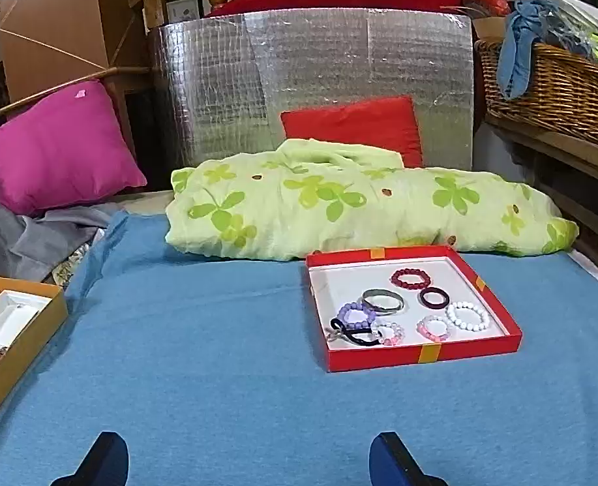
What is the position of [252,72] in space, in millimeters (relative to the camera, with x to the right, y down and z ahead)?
(-131, -555, 1205)

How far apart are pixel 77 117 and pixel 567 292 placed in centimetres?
116.5

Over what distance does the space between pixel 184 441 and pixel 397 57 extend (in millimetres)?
1218

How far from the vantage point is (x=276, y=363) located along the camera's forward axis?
18.71 inches

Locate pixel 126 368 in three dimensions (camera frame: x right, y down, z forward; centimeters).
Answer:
(-23.0, 16.2, 47.7)

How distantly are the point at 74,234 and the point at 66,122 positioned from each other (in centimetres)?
32.8

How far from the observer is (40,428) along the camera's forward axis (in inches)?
14.88

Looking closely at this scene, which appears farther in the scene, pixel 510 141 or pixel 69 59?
pixel 510 141

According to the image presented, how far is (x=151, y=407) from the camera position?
0.414m

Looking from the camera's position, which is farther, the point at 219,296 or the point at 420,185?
the point at 420,185

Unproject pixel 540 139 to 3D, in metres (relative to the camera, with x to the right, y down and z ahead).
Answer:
(0.626, -0.300, 0.884)

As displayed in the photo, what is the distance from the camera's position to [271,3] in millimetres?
1109

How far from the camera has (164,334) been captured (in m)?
0.545

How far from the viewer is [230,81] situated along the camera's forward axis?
1.217m

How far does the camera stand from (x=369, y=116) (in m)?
1.194

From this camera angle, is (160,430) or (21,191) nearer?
(160,430)

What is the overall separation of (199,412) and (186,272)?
35.9 cm

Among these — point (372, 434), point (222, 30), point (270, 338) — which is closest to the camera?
point (372, 434)

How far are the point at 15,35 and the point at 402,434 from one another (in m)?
1.430

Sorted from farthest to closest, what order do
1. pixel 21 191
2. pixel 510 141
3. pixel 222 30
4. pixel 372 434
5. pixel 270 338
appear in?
pixel 510 141 > pixel 222 30 > pixel 21 191 > pixel 270 338 > pixel 372 434

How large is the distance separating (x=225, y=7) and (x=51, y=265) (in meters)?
0.943

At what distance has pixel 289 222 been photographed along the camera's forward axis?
71.7 cm

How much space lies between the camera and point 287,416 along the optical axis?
39.7 centimetres
